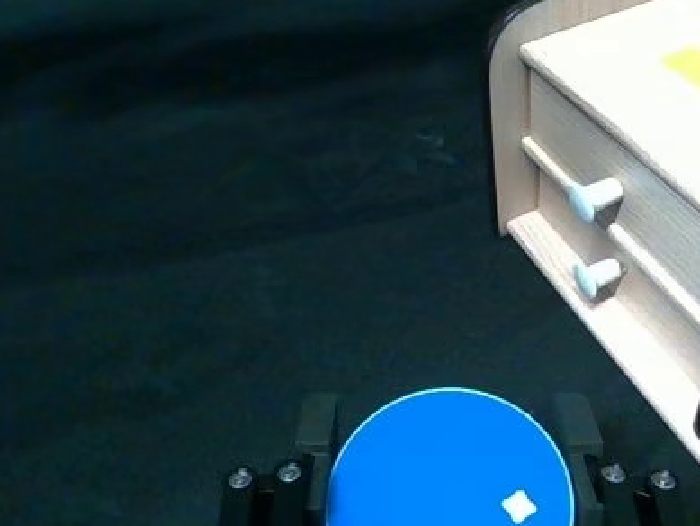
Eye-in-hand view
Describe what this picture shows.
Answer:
A gripper holds a round blue object over a dark cloth surface, next to a light wooden unit with drawers and pale knobs.
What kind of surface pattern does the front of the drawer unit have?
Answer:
Light wood grain
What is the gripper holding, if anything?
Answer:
A round blue object
depth from camera for pixel (481, 335)
Answer:
25.0cm
